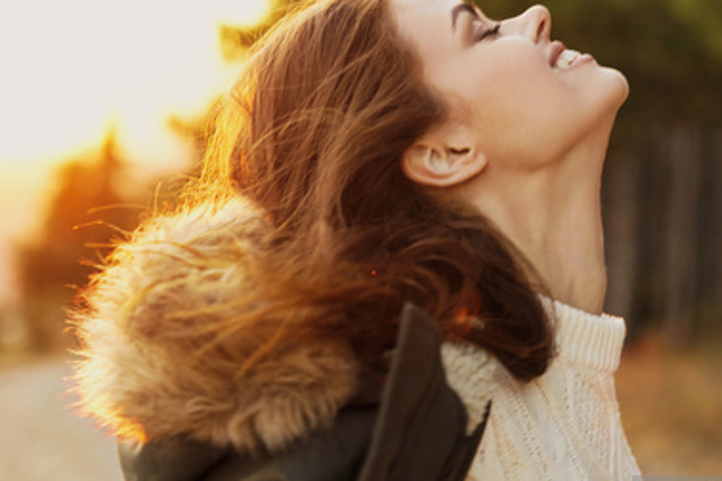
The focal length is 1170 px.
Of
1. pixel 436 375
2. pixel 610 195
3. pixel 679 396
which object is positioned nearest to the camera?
pixel 436 375

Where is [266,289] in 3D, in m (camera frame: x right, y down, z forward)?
(-0.11, 0.05, 1.31)

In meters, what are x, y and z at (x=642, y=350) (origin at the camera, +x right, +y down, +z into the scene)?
(4.08, 1.59, 17.07)

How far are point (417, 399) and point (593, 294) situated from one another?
499 mm

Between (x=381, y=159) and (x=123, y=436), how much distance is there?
481mm

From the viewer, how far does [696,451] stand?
1002 cm

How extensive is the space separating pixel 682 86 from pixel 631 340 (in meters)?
9.25

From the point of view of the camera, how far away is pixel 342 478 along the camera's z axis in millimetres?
1228

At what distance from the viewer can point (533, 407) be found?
1498 mm

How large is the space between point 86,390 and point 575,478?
0.62 meters

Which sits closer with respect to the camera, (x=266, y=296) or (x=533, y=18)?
(x=266, y=296)

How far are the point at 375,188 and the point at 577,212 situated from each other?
0.99ft

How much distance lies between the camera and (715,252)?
23.0 metres

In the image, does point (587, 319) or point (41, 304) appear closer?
point (587, 319)

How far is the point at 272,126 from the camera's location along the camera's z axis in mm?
1631

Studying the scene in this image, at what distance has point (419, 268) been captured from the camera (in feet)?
4.58

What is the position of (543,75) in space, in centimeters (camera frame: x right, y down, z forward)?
(24, -22, 158)

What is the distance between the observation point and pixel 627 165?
644 inches

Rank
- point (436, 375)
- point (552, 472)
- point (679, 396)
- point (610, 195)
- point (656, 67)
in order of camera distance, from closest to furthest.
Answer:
point (436, 375), point (552, 472), point (656, 67), point (679, 396), point (610, 195)

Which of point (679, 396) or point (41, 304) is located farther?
point (41, 304)

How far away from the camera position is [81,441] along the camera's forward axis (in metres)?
12.3

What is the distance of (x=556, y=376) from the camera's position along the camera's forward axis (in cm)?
154

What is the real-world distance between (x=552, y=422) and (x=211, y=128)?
0.87 meters
